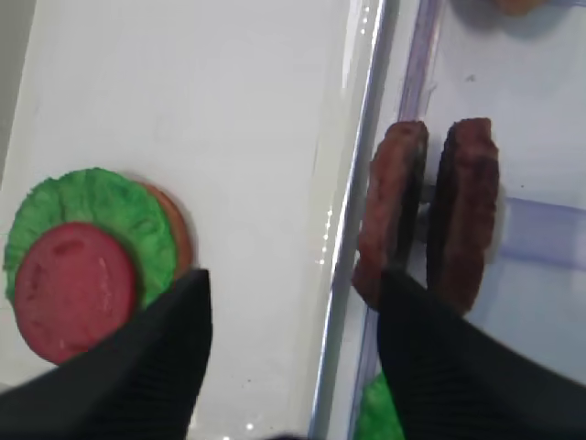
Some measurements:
[INFO] far object pixel (481, 288) vs pixel (401, 311): pixel (481, 288)
[INFO] far object pixel (146, 69) vs pixel (569, 246): pixel (146, 69)
[INFO] far object pixel (395, 340) vs pixel (407, 96): pixel (407, 96)
[INFO] pixel (146, 69) → pixel (395, 340) length (millimetres): 255
[INFO] estimated depth of pixel (335, 370) (millimetres): 266
[INFO] pixel (481, 288) ↔ pixel (569, 246) distance (millimetres): 52
